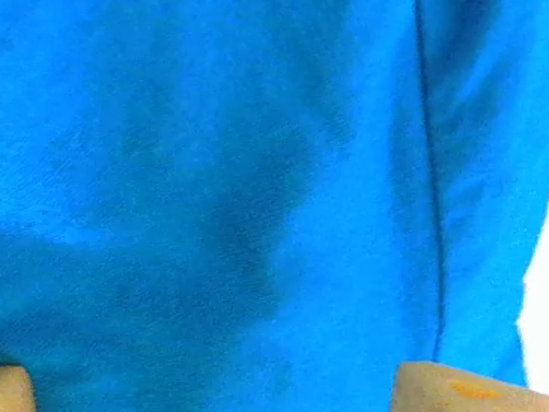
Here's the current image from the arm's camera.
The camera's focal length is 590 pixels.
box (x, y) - no box visible
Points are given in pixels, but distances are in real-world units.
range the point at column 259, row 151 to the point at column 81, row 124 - 1.3 inches
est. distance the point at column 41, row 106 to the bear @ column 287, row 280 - not in view
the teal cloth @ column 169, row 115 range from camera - 3.6 inches
